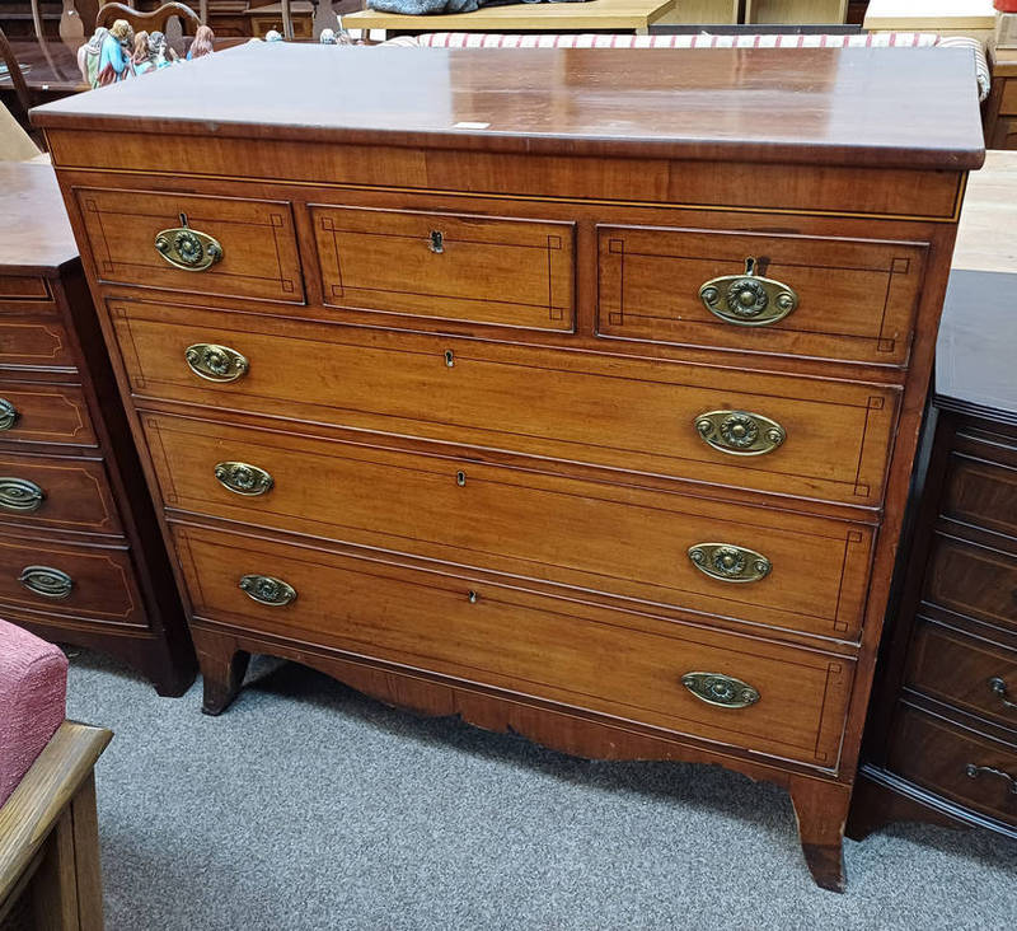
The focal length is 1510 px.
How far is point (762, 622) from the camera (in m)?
2.006
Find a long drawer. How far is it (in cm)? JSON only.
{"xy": [524, 397], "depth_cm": 195.7}
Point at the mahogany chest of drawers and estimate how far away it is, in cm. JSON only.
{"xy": [538, 377], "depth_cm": 193.2}
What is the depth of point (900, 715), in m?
2.083
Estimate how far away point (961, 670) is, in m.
2.002
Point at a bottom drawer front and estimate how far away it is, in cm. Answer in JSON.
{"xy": [525, 642], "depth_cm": 218.3}
